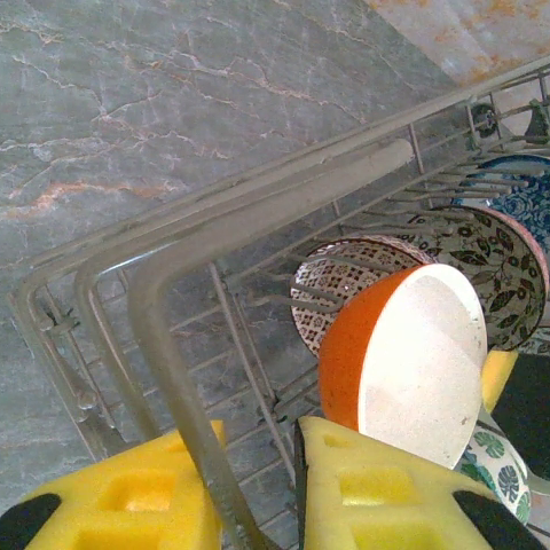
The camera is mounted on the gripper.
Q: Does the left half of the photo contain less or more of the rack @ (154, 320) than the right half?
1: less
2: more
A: 2
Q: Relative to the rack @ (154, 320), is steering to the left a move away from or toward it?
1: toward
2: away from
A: 1
